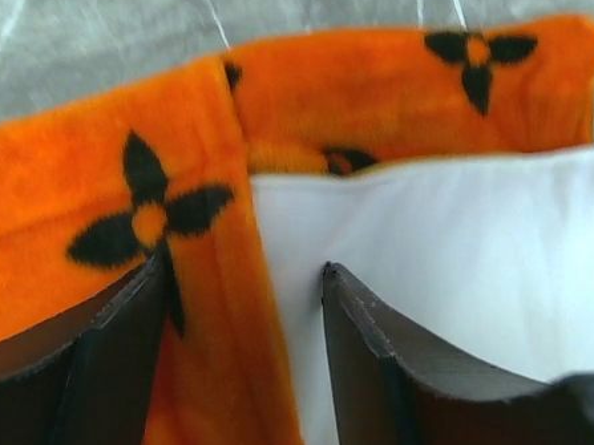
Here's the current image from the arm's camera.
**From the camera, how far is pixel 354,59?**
0.194m

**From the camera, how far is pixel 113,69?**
0.210m

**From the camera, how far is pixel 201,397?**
0.167m

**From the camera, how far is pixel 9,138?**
0.169m

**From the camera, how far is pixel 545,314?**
0.184m

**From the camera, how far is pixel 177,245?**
0.171m

